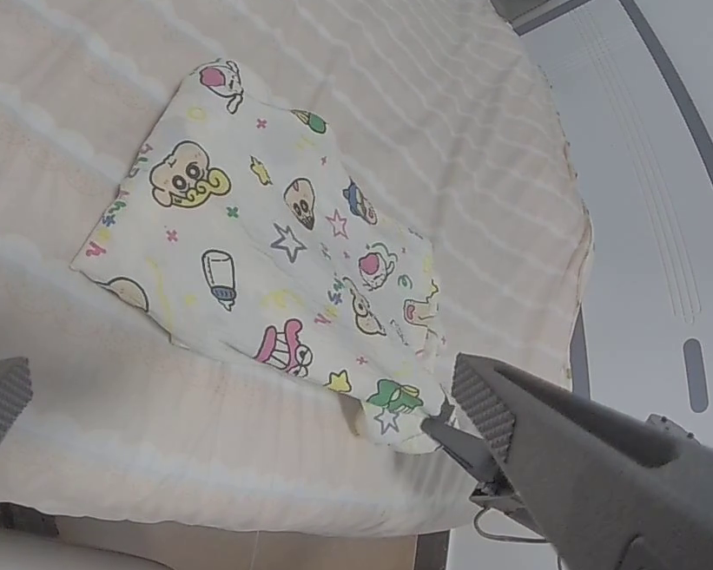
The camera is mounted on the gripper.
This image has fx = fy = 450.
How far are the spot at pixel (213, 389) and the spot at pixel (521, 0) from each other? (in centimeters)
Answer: 177.5 centimeters
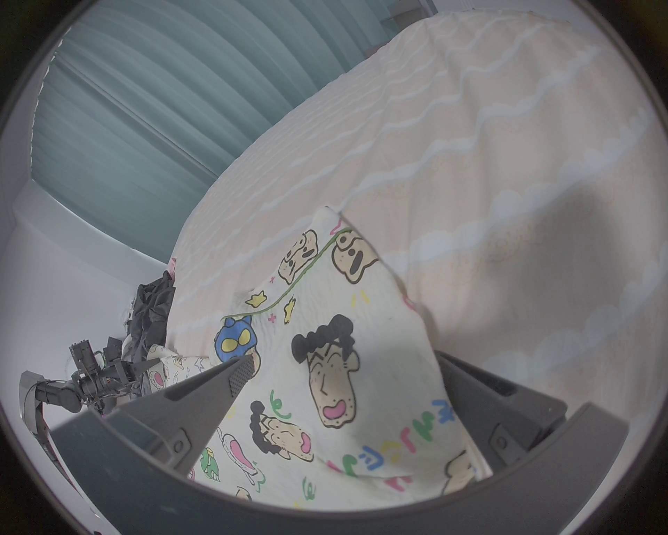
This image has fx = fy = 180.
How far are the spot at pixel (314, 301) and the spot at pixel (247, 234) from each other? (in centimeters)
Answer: 19.5 centimeters
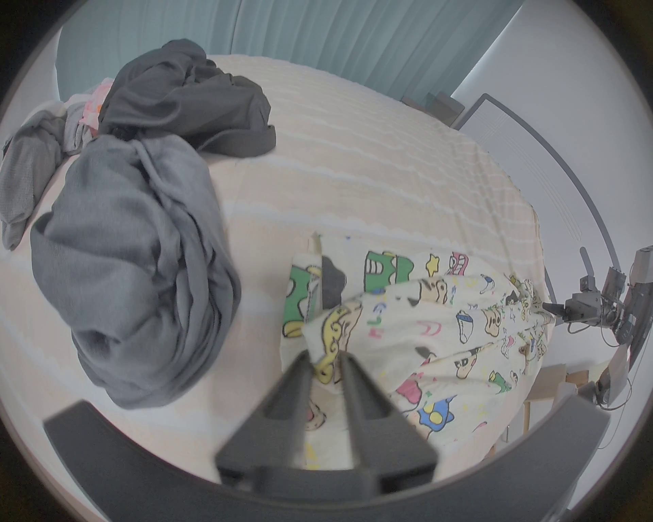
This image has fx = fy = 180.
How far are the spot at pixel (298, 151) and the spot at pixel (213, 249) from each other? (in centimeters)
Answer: 16.9 centimeters
